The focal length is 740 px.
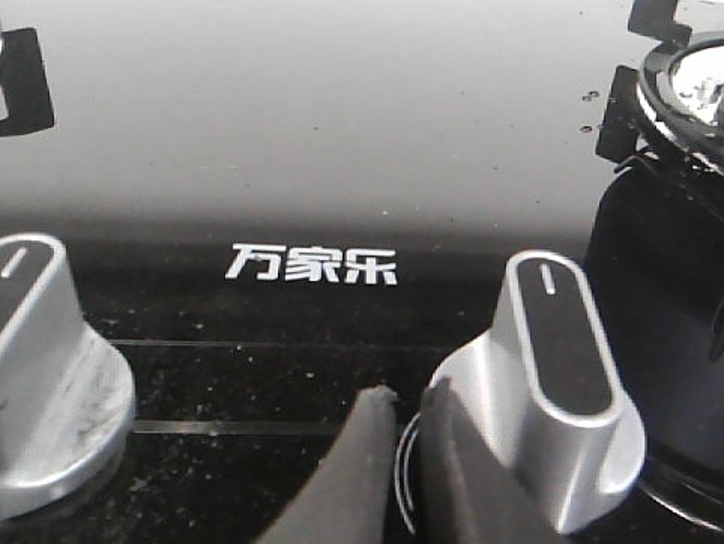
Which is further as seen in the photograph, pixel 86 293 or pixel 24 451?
pixel 86 293

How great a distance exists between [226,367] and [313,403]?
0.02m

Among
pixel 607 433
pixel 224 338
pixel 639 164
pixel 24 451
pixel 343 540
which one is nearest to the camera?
pixel 343 540

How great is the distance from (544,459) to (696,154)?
0.18 meters

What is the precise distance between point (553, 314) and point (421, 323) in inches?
2.67

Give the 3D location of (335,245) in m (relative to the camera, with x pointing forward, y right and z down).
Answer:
(0.227, -0.008, -0.008)

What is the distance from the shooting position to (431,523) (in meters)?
0.09

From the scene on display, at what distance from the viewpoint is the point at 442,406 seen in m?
0.10

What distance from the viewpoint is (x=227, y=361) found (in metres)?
0.19

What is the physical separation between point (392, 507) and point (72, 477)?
0.07 metres

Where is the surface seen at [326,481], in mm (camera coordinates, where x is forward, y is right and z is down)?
(84, -4, 23)

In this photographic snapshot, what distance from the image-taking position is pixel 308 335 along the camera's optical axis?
19.5 centimetres

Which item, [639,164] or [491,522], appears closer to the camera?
[491,522]

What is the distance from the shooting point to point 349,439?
0.315 ft

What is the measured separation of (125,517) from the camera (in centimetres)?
15.2

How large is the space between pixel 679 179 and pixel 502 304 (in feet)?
0.48

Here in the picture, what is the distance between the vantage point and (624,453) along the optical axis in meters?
0.14

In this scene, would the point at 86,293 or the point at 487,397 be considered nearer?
the point at 487,397

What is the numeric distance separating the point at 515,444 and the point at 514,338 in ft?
0.06

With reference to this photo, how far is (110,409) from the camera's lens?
6.00 inches

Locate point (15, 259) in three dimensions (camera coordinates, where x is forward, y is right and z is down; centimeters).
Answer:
(14.9, -6.7, -0.3)

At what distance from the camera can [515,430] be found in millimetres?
126

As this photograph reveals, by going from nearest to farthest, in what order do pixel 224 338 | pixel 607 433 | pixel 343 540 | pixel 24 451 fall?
pixel 343 540 → pixel 607 433 → pixel 24 451 → pixel 224 338
